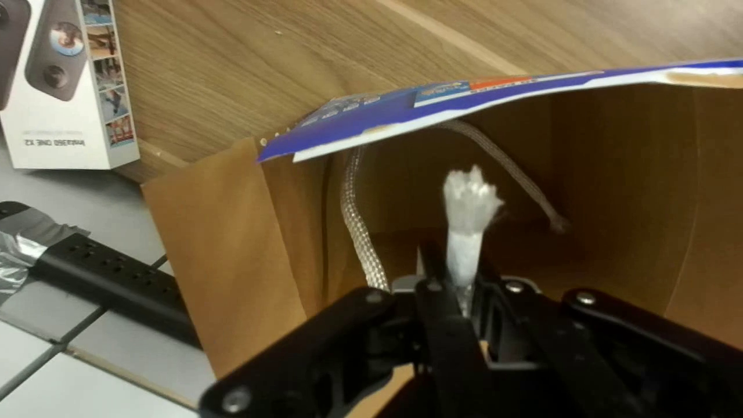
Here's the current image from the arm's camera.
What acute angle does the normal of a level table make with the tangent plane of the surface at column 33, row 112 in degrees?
89
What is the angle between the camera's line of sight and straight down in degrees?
20
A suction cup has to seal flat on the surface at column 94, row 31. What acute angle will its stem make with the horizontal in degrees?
1
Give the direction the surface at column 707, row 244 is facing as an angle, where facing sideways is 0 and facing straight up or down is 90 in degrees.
4
